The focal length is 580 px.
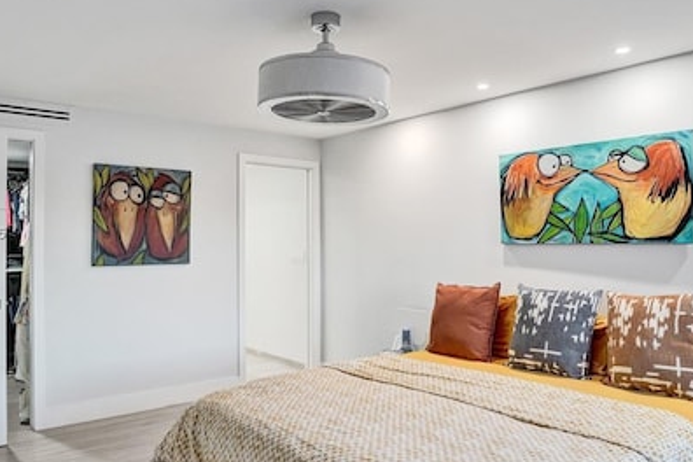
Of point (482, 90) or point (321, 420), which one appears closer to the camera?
point (321, 420)

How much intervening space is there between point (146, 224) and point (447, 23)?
2.98 meters

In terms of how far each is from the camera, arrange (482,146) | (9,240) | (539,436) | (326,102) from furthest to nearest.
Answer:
(9,240)
(482,146)
(326,102)
(539,436)

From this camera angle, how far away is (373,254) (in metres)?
5.12

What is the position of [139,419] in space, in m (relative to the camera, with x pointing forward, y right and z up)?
(4.41, -1.59, -1.44)

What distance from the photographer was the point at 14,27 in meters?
2.79

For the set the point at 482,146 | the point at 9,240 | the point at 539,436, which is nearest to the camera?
the point at 539,436

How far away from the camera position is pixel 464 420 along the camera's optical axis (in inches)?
96.5

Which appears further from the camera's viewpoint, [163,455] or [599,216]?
[599,216]

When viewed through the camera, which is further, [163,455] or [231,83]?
[231,83]

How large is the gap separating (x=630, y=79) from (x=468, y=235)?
4.88 ft

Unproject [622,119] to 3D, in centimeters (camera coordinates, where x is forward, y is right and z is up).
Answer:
(348, 164, 66)

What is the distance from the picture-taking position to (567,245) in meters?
3.72

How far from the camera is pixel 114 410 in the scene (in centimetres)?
449

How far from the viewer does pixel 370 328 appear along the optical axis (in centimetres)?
515

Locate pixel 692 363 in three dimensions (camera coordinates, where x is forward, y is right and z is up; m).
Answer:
(2.79, 1.65, -0.63)

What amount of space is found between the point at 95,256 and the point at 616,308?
362 cm

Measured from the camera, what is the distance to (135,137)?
15.2 feet

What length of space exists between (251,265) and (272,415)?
14.3 ft

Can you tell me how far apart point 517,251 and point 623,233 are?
75cm

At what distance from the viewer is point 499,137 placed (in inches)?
163

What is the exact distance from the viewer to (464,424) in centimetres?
241

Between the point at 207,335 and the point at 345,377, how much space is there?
2.15m
